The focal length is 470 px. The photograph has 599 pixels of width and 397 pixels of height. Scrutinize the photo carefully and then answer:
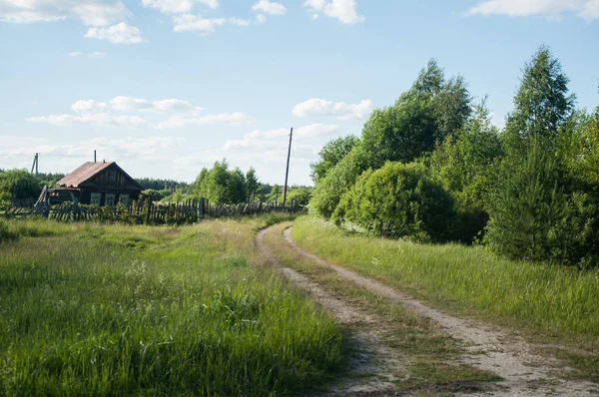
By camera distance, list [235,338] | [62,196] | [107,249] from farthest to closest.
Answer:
[62,196], [107,249], [235,338]

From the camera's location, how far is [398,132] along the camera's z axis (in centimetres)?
3578

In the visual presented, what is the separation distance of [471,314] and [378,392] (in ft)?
15.3

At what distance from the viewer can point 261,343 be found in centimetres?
591

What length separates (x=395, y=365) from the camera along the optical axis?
6250 millimetres

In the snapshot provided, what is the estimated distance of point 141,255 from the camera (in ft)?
49.8

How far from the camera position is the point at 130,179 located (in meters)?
49.8

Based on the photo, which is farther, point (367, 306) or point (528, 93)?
point (528, 93)

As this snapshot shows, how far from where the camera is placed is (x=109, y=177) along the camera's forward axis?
47.9m

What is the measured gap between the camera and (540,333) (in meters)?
8.00

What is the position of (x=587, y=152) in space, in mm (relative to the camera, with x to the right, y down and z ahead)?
(9965, -1606, 16250)

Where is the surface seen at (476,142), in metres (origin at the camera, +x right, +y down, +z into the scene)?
(12.14, -3.87, 32.19)

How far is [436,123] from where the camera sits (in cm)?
3803

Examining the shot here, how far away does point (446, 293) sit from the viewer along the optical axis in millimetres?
10828

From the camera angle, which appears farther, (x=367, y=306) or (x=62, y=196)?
(x=62, y=196)

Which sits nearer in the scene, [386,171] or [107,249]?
[107,249]

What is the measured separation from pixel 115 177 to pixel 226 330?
4599 centimetres

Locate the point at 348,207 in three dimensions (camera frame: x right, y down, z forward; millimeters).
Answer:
(2635, 506, 25047)

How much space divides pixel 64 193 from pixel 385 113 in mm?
34312

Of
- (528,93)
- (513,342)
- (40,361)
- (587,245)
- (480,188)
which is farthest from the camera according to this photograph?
(528,93)

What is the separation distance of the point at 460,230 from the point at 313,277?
14101 mm

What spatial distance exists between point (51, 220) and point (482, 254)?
23593mm

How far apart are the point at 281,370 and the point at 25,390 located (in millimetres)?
2673
